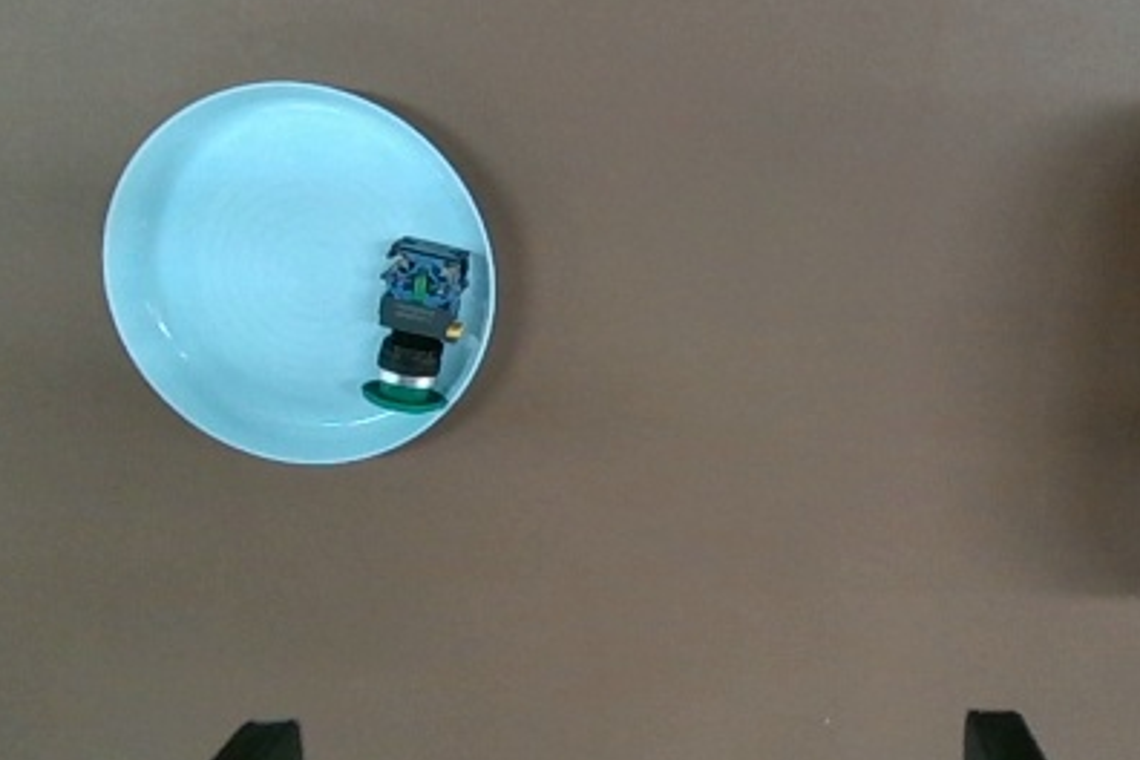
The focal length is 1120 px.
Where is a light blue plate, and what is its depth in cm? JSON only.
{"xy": [257, 211], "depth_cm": 53.5}
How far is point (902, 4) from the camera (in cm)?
51.1
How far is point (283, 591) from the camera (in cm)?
58.5
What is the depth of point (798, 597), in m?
0.585
